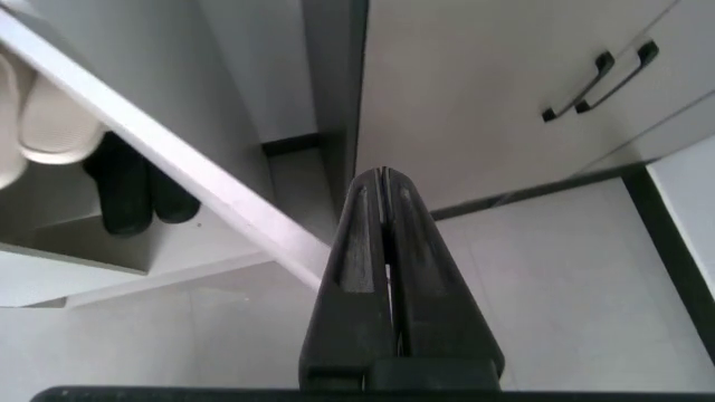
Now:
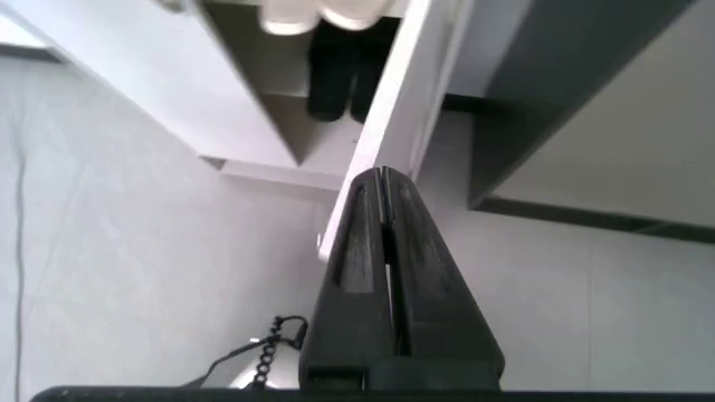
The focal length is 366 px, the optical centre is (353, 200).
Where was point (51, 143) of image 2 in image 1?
out of view
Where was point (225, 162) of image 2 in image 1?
[66, 298]
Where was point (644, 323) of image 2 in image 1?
[532, 280]
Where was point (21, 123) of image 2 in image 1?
out of view
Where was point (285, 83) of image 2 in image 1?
[72, 207]
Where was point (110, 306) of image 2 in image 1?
out of view
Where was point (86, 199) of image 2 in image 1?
out of view
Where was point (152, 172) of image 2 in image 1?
out of view
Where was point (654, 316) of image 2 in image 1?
[537, 271]
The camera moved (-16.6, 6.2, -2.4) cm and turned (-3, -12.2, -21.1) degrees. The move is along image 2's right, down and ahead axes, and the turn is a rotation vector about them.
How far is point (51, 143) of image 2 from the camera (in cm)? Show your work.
Match in image 1: out of view, so can't triangulate
Depth ≈ 111.8 cm
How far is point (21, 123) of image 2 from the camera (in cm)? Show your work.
Match in image 1: out of view, so can't triangulate
Depth ≈ 112.8 cm
